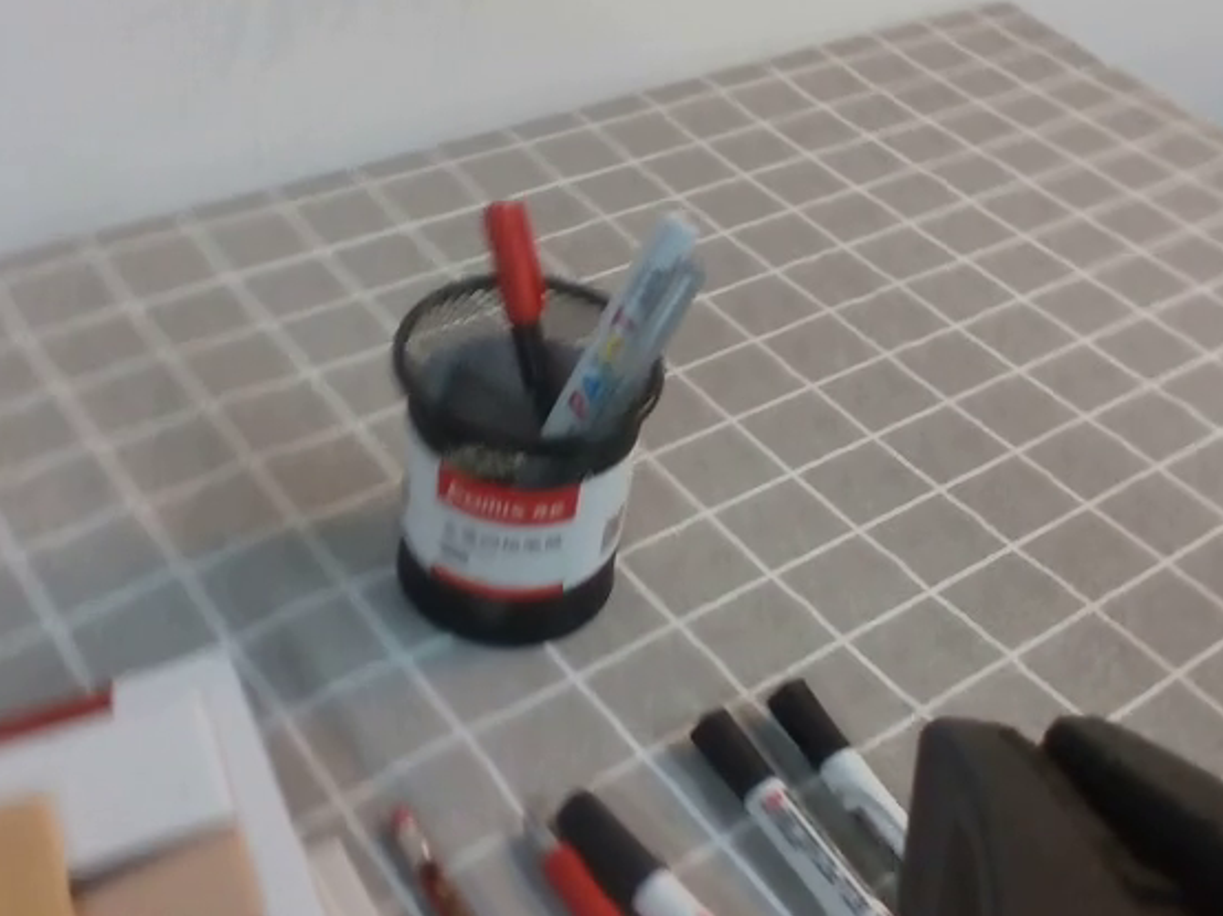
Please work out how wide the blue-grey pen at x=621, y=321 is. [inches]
~0.9 in.
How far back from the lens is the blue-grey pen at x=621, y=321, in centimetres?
~43.5 cm.
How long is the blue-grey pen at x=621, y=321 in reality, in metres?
~0.076 m.
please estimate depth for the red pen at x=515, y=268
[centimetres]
~45.0 cm.
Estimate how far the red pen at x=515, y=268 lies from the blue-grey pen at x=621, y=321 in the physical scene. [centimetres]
~4.3 cm.
